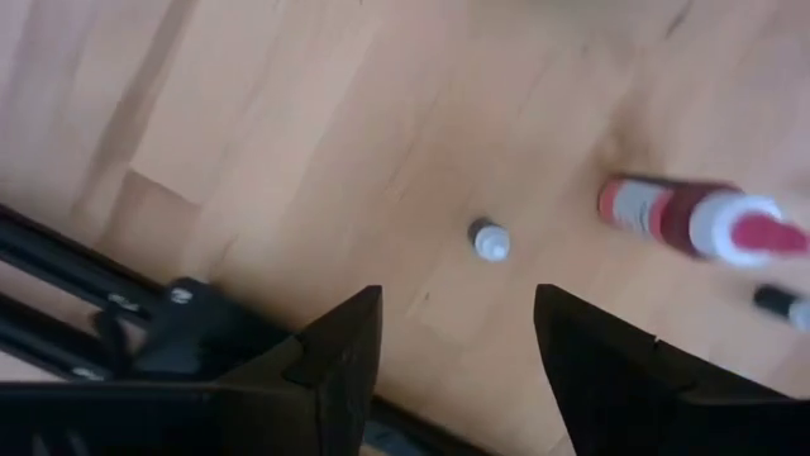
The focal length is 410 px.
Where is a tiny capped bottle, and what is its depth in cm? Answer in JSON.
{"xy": [489, 238], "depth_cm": 23.1}
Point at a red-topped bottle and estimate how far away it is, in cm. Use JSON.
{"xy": [695, 218], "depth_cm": 16.7}
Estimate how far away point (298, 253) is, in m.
0.256
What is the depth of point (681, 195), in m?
0.180
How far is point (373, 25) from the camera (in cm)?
23.2
